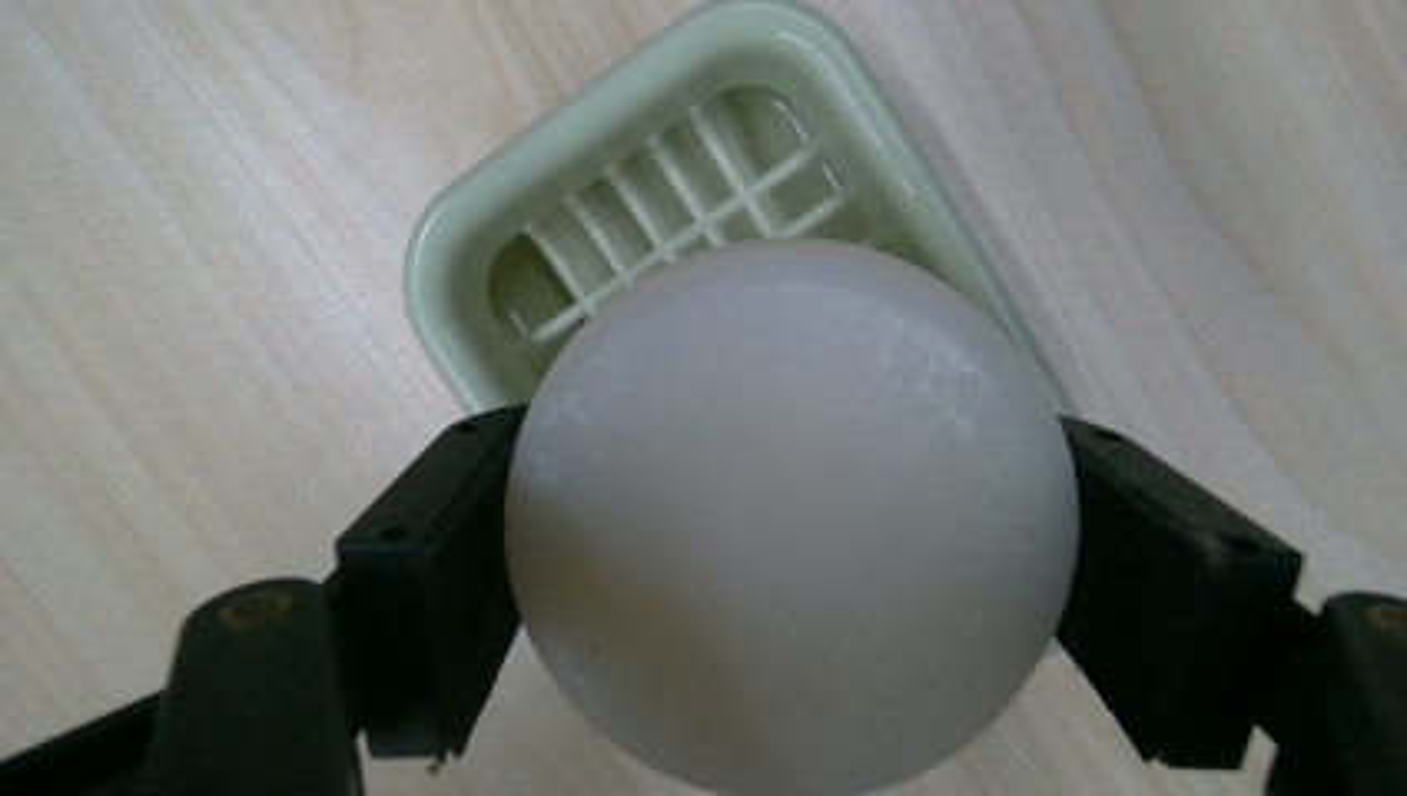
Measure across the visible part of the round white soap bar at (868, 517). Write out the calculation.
Physical span ≈ 6.2 cm
Edge pixels: (509, 517), (1076, 517)
Span in pixels = 1076 − 509 = 567 px
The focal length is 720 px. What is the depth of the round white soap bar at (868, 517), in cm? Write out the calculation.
Distance from the camera = focal length × physical span ÷ span in pixels = 720 × 6.2 ÷ 567 = 7.9 cm
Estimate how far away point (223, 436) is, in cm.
15.9
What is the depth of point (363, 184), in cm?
14.9
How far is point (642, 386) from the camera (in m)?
0.075
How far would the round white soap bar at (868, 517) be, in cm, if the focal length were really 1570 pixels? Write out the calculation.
Distance from the camera = focal length × physical span ÷ span in pixels = 1570 × 6.2 ÷ 567 = 17.2 cm
